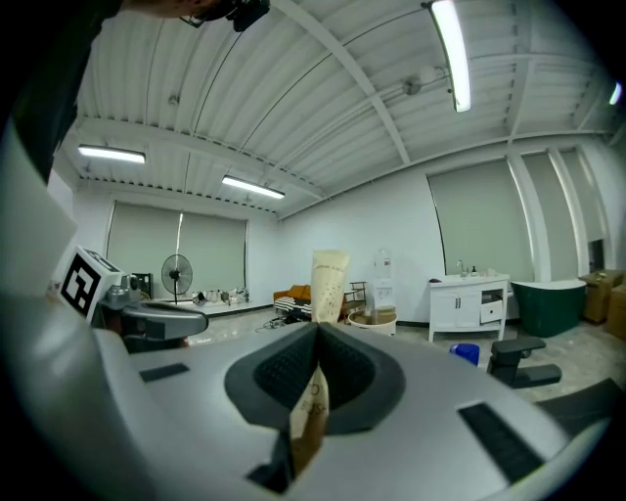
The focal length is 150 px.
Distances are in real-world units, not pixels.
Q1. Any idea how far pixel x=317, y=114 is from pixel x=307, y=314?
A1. around 10.5 ft

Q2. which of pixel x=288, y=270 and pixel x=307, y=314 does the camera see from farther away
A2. pixel x=288, y=270

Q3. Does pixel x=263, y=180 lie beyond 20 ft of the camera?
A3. no

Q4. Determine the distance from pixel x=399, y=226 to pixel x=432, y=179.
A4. around 3.5 ft

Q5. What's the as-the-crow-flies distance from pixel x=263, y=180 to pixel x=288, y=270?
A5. around 8.5 ft

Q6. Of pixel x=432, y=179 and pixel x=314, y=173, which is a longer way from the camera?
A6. pixel x=314, y=173

